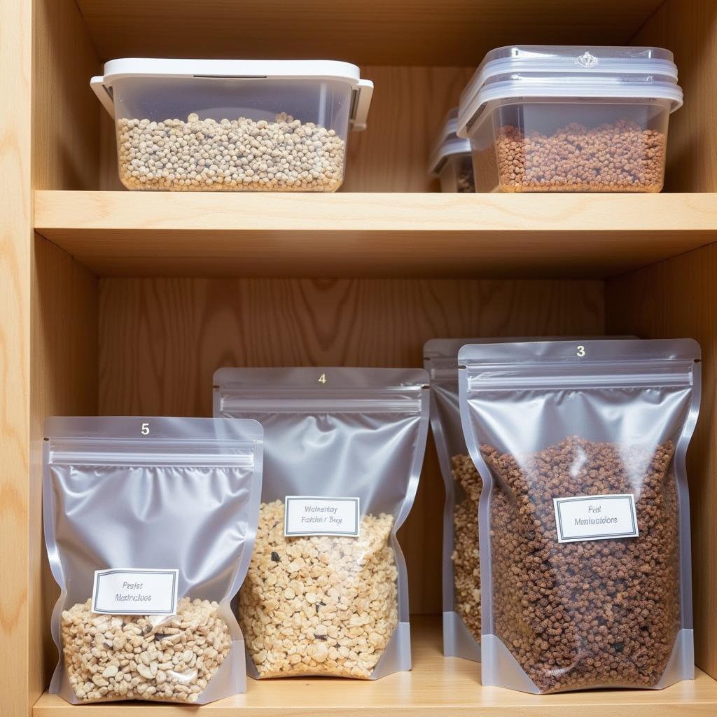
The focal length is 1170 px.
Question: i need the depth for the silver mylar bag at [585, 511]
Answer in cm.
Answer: 93.4 centimeters

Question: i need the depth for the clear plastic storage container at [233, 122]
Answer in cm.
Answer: 91.7 centimeters

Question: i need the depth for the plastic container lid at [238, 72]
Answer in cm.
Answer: 90.8 centimeters

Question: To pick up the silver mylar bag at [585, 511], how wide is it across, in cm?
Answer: 16.8 centimeters

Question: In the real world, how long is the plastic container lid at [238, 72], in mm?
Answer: 215 millimeters

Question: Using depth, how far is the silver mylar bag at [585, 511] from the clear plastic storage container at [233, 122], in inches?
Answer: 16.3 inches

